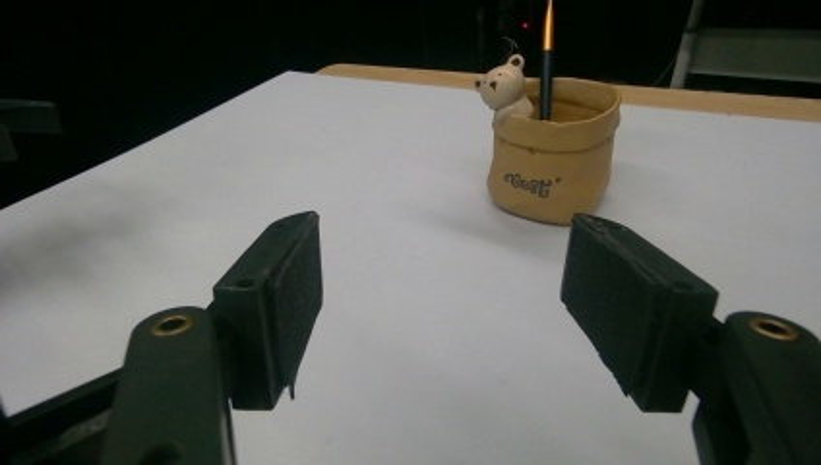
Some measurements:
The real width of the tan holder cup is roughly 7 cm.
A straight line from the small cream figurine at pixel (x=500, y=86) to the dark pencil at pixel (x=545, y=99) would be 5 cm long.
Measured from the camera, the tan holder cup is 26 cm away.
